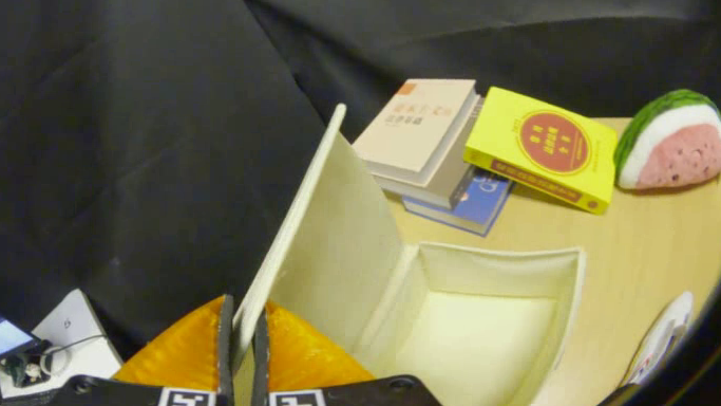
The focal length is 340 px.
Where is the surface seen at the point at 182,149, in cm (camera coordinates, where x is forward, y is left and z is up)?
(76.6, 44.8, 14.9)

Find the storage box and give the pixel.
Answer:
(476, 332)

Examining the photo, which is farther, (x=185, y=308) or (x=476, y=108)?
(x=185, y=308)

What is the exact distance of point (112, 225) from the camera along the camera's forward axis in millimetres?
713

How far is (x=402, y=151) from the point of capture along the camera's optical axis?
59.6cm

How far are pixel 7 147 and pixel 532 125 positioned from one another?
110.5cm

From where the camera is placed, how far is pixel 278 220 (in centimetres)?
104.1

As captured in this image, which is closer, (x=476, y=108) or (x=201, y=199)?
(x=476, y=108)

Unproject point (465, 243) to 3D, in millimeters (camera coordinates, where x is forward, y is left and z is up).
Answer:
(546, -177, -81)

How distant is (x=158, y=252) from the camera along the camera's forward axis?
32.38 inches

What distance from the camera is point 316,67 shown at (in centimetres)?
89.1

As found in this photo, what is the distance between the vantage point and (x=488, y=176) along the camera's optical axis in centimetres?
57.6

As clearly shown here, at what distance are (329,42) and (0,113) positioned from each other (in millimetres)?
877

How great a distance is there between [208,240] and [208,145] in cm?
32.0

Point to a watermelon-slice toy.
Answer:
[671,142]

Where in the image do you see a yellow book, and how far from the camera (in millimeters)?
(545,147), 500 millimeters

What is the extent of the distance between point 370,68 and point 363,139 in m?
0.305

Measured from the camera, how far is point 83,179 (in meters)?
0.623

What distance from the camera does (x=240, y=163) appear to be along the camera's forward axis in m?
0.890

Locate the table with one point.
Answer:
(634, 258)

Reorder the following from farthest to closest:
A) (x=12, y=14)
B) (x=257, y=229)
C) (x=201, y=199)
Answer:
(x=257, y=229) → (x=201, y=199) → (x=12, y=14)
